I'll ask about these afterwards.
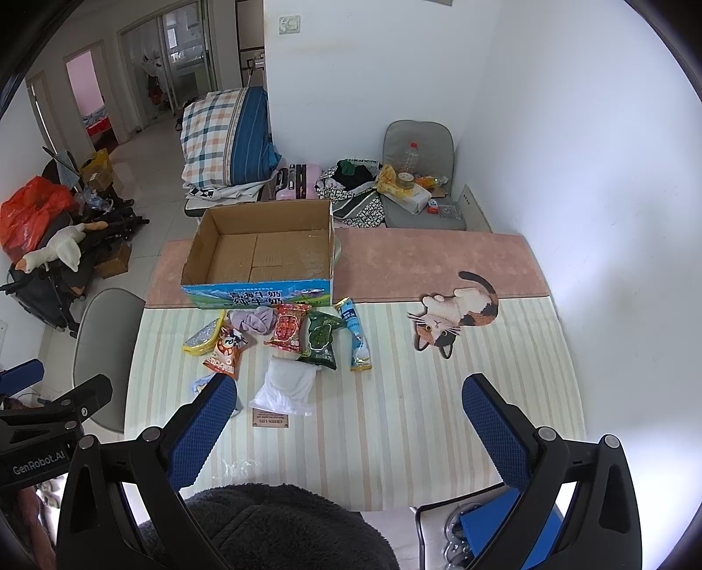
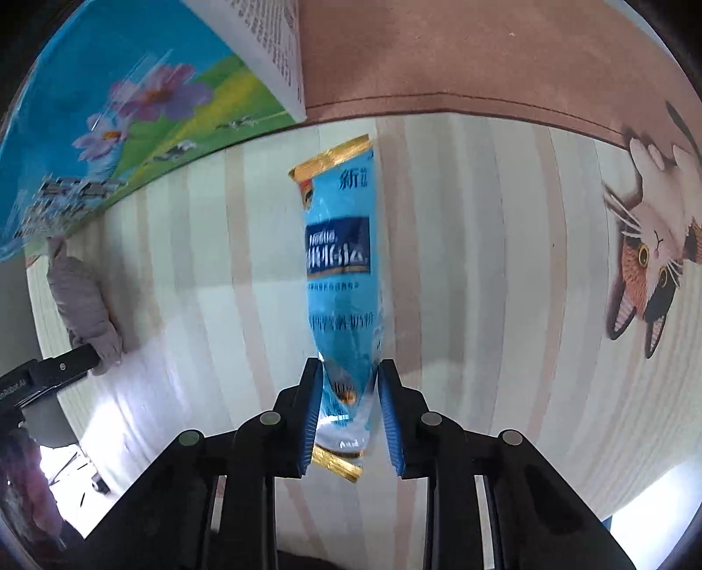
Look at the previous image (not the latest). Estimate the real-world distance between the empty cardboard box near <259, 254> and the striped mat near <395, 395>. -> 18.4 in
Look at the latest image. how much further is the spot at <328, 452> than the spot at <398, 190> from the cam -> 1.0 in
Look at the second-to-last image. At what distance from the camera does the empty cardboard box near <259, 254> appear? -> 26.4 in
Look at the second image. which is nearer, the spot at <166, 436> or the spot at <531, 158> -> the spot at <531, 158>
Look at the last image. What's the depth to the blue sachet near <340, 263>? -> 3.9 in
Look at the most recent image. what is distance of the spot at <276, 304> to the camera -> 4.4 in
